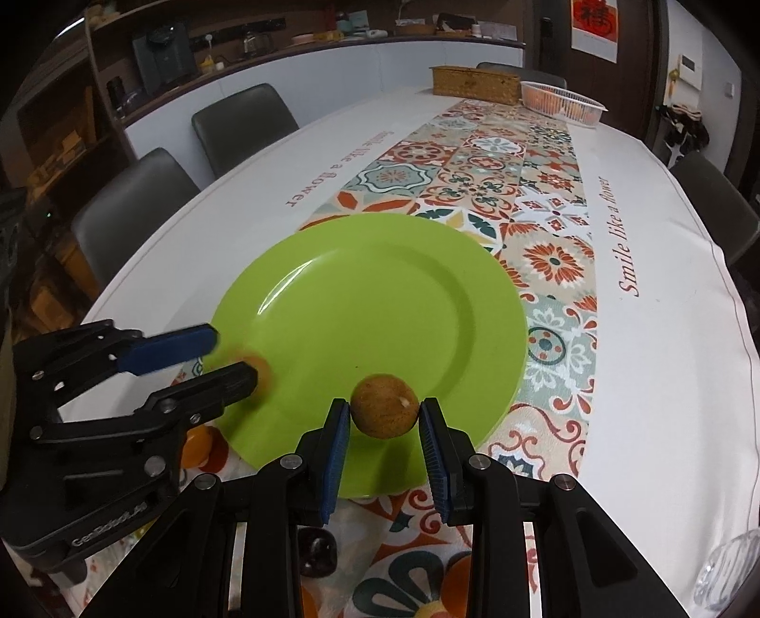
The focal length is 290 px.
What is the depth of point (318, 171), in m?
0.367
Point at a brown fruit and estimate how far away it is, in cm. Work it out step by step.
Position in the image: (384, 404)
Edge pixels: (350, 406), (418, 406)
Apparent size = 418 - 350 = 68 px
Actual size ≈ 2.8 cm
Distance from the camera = focal length * actual size / apparent size = 290 * 2.8 / 68 = 11.9 cm
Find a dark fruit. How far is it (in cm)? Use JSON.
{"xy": [318, 545], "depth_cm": 10.8}
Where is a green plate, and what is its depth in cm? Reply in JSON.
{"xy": [355, 297], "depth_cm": 21.1}
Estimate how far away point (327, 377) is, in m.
0.177
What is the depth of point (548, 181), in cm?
30.5
